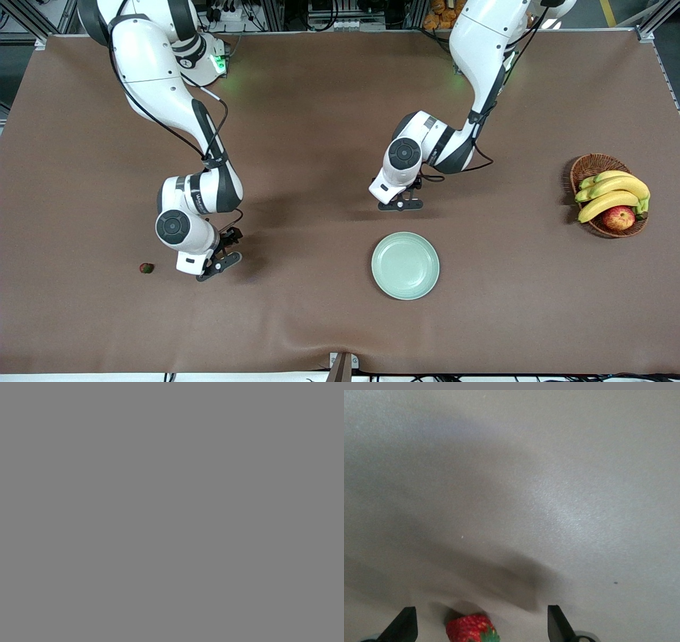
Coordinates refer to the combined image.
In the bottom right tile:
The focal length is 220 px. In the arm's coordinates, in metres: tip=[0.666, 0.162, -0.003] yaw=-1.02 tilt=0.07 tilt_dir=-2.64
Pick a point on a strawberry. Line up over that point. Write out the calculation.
Strawberry: at (472, 638)
Spot straight below the gripper: (482, 610)
Offset right in the image ≈ -0.005 m
Offset up in the image ≈ -0.005 m
Image right, in the arm's axes = (cos(yaw), sin(yaw)) = (cos(-1.02), sin(-1.02)) = (0.523, -0.852)
Image up, in the arm's axes = (-sin(yaw), cos(yaw)) = (0.852, 0.523)
Move = offset right × image right + offset up × image up = -0.005 × (0.523, -0.852) + (-0.005) × (0.852, 0.523) = (-0.007, 0.002) m
Goal = tip + move = (0.666, 0.162) + (-0.007, 0.002) = (0.659, 0.164) m
Length of the move = √((-0.007)² + 0.002²) = 0.007 m
Lined up before moving (within 0.02 m)? 0.007 < 0.02, so yes
